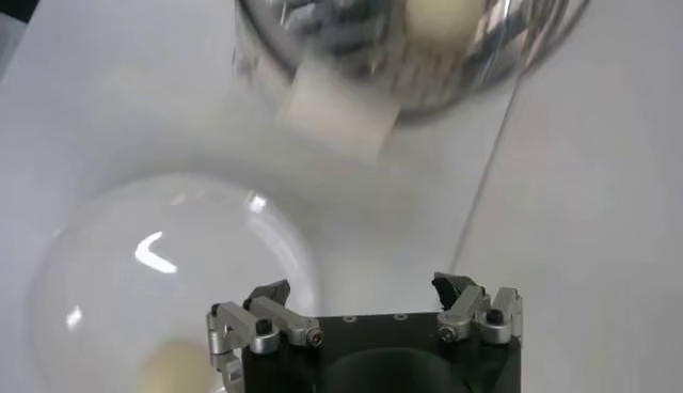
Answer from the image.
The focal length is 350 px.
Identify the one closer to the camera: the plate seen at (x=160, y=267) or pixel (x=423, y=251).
plate seen at (x=160, y=267)
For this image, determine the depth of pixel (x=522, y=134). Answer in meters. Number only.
0.479
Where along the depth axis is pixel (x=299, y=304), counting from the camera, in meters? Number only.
0.435
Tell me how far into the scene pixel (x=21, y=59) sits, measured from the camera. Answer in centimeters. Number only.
36.1
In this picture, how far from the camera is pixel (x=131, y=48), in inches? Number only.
15.2
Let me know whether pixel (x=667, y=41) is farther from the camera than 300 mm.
yes
